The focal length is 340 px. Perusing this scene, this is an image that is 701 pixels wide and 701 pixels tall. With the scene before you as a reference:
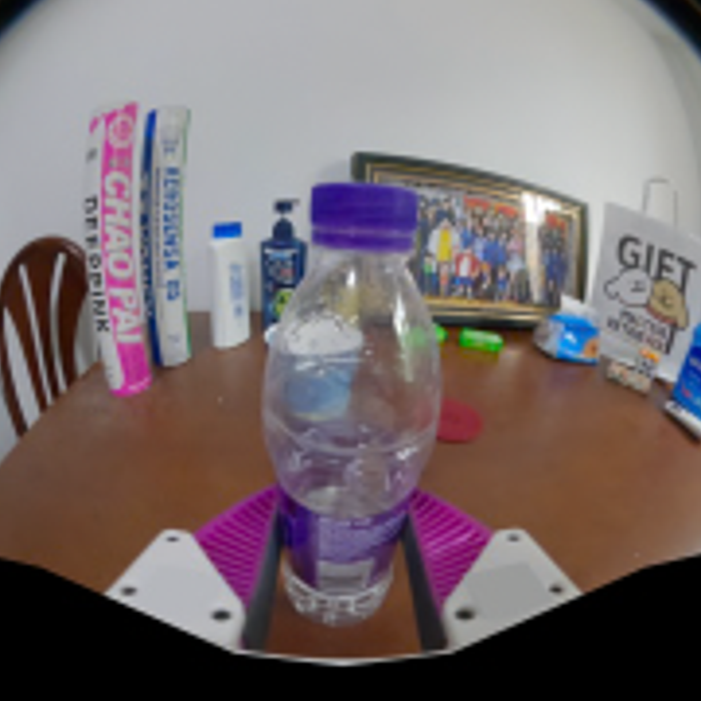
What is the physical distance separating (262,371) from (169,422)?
0.16m

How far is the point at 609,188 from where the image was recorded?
2.221ft

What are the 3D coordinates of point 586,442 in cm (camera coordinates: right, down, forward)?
(30.0, 11.4, 34.3)

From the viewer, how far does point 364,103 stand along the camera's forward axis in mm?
580

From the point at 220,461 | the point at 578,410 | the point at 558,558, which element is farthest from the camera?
the point at 578,410

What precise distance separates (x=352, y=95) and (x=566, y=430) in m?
0.73

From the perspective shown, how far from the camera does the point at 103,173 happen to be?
10.38 inches

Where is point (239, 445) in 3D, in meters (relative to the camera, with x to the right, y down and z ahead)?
(-0.112, 0.096, 0.323)

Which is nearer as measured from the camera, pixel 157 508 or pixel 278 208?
pixel 157 508

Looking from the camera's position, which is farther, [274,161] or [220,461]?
[274,161]

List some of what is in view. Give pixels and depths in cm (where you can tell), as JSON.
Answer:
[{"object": "gift box", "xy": [648, 286]}, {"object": "round wooden table", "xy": [142, 469], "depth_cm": 26.9}, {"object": "clear plastic water bottle", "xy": [348, 391]}]

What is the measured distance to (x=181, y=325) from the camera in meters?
0.46

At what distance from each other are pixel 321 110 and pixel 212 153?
24.7 centimetres

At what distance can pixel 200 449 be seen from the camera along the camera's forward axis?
1.016ft

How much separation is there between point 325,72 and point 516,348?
70.8 centimetres

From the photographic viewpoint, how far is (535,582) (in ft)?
0.21

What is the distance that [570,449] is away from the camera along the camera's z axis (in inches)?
13.10

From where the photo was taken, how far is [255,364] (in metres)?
0.49
